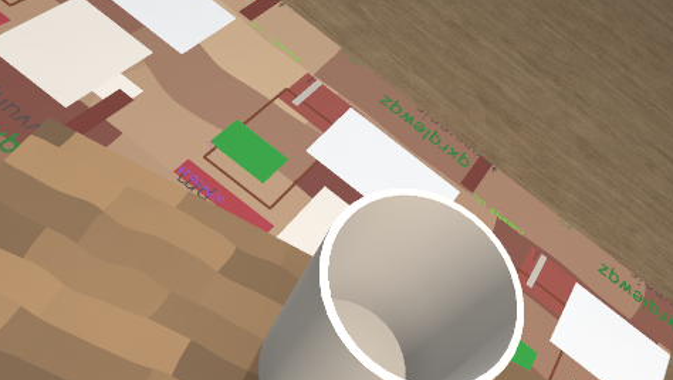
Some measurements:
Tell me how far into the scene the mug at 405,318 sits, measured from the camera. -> About 295 mm.
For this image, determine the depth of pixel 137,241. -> About 303 mm.
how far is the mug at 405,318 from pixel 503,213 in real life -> About 127 mm.
